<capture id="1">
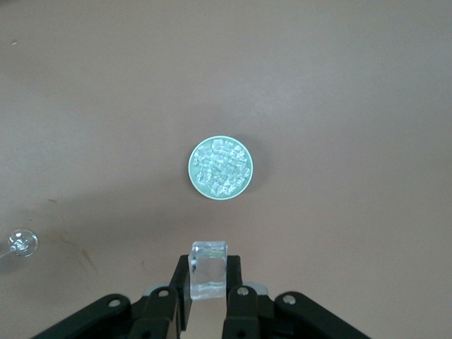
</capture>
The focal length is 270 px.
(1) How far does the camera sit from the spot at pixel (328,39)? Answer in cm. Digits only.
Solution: 57.6
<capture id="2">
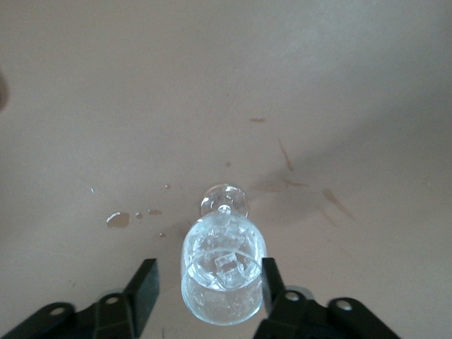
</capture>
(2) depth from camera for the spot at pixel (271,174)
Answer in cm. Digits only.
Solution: 38.5
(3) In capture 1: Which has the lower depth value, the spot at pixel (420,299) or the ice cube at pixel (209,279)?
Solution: ice cube at pixel (209,279)
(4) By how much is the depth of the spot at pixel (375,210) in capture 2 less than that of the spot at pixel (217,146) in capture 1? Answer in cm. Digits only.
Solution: 18.3
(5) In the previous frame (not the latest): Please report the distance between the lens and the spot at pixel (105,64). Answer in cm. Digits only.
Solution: 59.1
